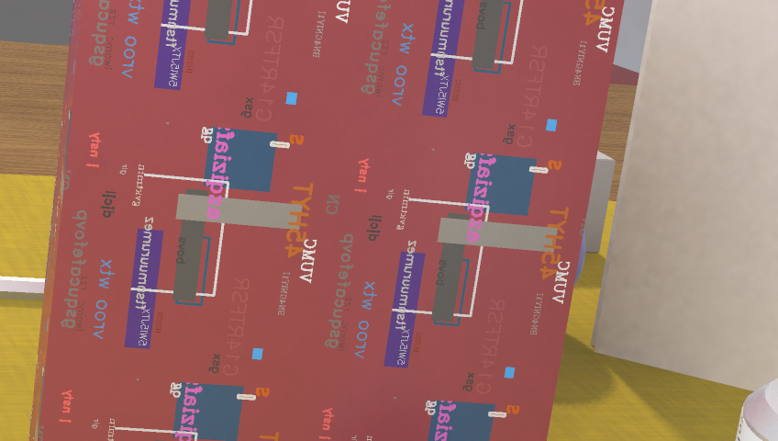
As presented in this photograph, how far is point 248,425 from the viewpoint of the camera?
23.77 inches

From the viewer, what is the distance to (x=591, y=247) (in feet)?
3.228

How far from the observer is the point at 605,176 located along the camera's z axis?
97.5cm

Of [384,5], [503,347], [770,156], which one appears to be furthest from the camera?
[770,156]

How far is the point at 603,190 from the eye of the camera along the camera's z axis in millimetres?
977

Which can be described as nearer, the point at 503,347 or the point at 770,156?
the point at 503,347

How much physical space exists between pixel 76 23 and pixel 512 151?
5.39 inches

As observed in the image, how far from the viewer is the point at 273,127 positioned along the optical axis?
1.897ft

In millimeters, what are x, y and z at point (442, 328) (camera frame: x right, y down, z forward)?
(17, 34, 606)

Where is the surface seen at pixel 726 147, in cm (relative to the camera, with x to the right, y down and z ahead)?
(13.8, -3.0, 79.5)

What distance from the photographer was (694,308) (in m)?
0.813

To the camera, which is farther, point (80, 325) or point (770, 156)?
point (770, 156)

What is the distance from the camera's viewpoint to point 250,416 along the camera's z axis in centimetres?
60.3

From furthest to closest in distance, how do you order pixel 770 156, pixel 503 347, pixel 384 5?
pixel 770 156
pixel 503 347
pixel 384 5

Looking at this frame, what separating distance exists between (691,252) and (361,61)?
274 millimetres

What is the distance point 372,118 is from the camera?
583 millimetres

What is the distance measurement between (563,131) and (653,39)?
213 millimetres

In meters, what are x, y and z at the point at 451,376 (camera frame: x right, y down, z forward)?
(0.020, 0.049, 0.612)

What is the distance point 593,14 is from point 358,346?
125 mm

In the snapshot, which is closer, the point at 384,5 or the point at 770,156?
the point at 384,5

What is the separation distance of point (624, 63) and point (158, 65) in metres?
5.521

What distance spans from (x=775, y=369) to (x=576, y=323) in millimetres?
99

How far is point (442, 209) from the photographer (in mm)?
595
